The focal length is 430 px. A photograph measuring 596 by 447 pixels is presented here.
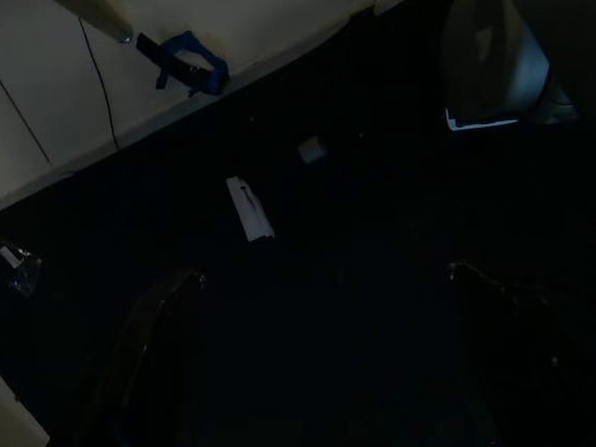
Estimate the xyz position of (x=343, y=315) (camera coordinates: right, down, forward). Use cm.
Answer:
(6.7, 13.5, 63.8)

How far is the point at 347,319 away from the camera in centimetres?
63.9

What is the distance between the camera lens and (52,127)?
1.963 feet

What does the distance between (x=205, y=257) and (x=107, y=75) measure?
284mm

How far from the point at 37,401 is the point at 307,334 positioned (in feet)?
1.740

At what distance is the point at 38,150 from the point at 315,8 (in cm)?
44.0

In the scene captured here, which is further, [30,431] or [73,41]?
[30,431]

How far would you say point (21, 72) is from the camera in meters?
0.580

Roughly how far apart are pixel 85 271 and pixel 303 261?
346 millimetres

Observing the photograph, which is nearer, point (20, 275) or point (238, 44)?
point (238, 44)

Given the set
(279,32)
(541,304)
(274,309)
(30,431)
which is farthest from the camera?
(30,431)

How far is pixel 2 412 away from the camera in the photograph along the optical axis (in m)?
0.797

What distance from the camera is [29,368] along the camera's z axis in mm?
755

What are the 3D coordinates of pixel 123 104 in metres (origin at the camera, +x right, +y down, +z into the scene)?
(-0.235, -0.160, 0.571)

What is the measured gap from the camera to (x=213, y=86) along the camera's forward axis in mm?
548

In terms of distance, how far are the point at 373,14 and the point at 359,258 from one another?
317 millimetres

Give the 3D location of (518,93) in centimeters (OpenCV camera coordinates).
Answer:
(14.3, -8.5, 28.0)

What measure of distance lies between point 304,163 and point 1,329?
23.95 inches

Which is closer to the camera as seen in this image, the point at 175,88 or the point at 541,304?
the point at 541,304

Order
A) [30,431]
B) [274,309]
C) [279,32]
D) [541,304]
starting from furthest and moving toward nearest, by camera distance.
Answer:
[30,431]
[274,309]
[279,32]
[541,304]

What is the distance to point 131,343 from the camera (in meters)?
0.074

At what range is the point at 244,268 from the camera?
2.079 feet

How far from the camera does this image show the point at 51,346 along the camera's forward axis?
0.728 metres
